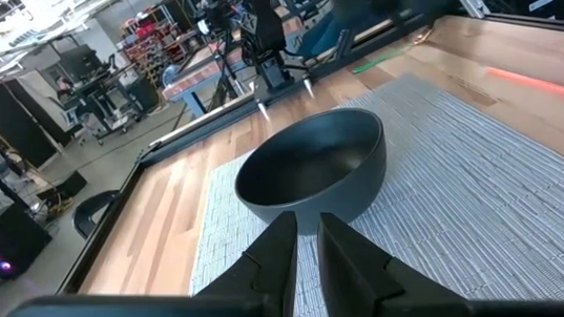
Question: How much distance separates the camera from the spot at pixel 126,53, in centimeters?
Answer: 450.6

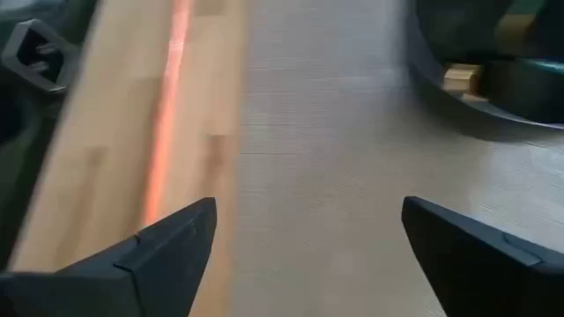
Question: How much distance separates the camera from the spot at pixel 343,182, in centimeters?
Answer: 21.5

